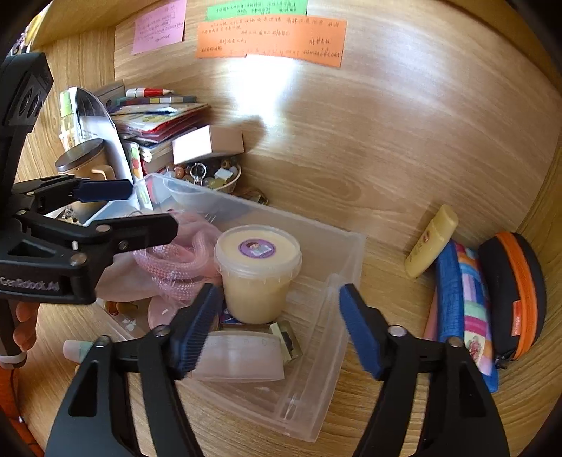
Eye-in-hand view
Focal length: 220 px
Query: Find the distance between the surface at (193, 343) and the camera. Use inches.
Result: Somewhere near 2.8 in.
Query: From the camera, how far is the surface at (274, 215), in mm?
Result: Maybe 202 mm.
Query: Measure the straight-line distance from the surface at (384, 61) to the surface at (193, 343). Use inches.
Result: That's roughly 11.2 in.
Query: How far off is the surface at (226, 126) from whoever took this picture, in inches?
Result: Its depth is about 11.4 in.
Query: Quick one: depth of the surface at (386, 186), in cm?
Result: 24.9 cm from the camera.
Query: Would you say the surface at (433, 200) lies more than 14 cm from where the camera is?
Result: Yep
